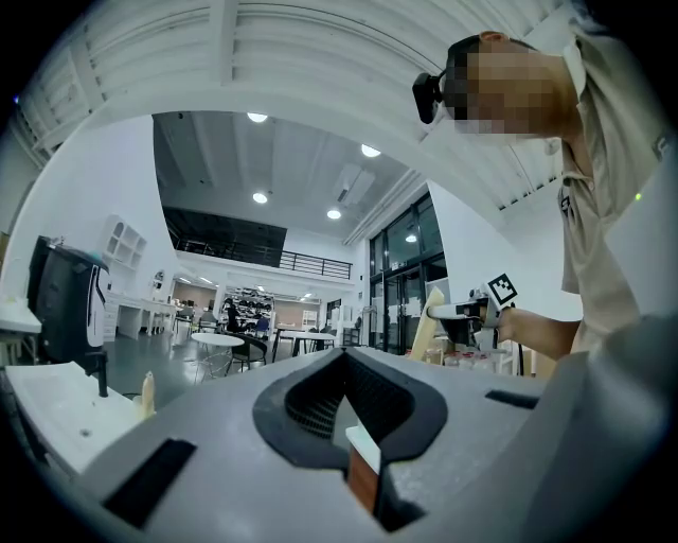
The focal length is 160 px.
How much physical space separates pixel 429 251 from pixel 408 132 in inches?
128.85

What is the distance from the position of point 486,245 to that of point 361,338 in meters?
5.091

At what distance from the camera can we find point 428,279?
3961 mm

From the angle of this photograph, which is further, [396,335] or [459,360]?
[396,335]

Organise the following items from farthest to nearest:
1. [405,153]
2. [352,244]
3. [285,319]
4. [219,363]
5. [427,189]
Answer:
1. [285,319]
2. [352,244]
3. [427,189]
4. [219,363]
5. [405,153]

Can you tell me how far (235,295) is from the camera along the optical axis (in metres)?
5.728

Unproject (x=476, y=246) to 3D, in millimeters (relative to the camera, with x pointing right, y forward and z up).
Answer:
(2534, 2473, 441)

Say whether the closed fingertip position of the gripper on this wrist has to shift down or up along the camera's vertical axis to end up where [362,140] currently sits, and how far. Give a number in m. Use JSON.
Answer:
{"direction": "up", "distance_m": 1.182}

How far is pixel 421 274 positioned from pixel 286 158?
601.5 centimetres

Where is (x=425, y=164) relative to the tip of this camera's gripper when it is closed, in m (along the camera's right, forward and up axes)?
(0.826, 1.205, 1.098)

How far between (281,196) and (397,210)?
5.182m

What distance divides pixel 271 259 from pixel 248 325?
302.7cm

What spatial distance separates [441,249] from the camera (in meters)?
3.556

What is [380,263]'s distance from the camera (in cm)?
622.2

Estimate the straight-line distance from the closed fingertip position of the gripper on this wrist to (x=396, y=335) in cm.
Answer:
518.4

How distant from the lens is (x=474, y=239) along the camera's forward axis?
252.0 centimetres

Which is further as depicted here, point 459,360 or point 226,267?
point 226,267

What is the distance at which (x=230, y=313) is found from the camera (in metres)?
4.450

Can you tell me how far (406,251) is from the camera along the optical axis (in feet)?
16.366

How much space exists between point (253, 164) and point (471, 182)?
7087 mm

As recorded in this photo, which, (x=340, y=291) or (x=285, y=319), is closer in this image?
(x=340, y=291)

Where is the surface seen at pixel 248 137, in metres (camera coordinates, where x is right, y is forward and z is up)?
(-3.232, 4.156, 4.630)

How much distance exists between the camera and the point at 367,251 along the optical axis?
6972mm

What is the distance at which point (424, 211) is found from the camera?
4.421 metres

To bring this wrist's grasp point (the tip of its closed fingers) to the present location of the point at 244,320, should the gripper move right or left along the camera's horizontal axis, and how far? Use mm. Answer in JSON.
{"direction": "left", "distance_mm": 3808}

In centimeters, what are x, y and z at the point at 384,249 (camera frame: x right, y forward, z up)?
(165.5, 604.8, 78.6)

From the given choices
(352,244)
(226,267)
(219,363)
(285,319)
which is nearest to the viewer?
(219,363)
